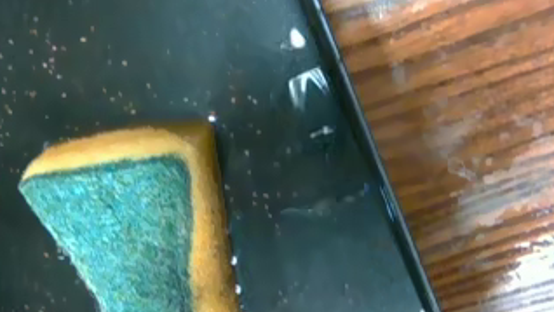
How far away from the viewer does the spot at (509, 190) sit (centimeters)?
16.5 cm.
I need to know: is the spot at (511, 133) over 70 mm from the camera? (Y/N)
Y.
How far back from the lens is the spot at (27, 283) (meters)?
0.202 m.
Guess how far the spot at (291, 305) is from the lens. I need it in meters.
0.186 m.
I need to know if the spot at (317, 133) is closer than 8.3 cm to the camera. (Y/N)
N.
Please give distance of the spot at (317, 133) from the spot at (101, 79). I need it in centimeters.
6.9 cm.
